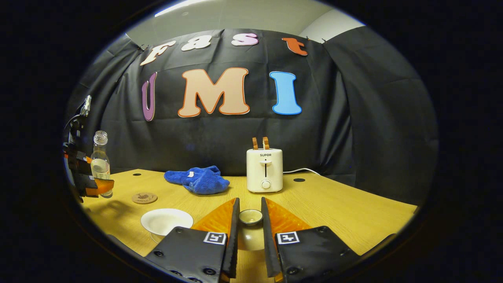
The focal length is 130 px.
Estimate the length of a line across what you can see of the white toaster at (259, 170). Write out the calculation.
Actual span ~ 13.0 cm
Edge pixels: (246, 170), (282, 170)
Span in pixels = 282 - 246 = 36 px
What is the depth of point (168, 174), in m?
0.523
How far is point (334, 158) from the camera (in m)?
0.600
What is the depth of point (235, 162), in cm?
67.6
